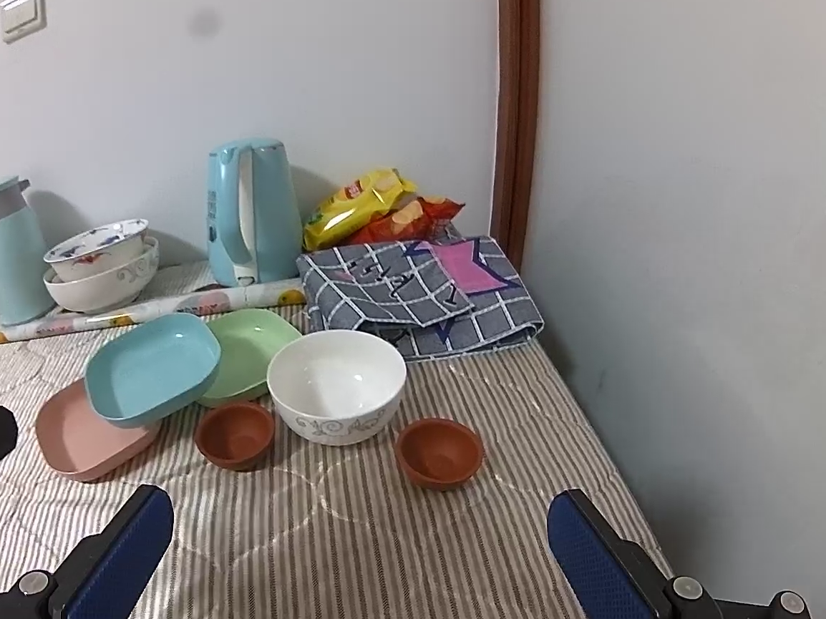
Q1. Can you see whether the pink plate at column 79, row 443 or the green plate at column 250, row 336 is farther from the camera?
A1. The green plate.

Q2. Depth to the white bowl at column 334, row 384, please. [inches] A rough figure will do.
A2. Roughly 17 in.

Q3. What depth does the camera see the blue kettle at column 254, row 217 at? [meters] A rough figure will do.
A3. Roughly 0.55 m.

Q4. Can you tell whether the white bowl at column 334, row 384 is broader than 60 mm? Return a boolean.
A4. True

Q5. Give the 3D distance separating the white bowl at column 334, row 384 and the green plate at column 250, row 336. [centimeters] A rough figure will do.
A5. Roughly 15 cm.

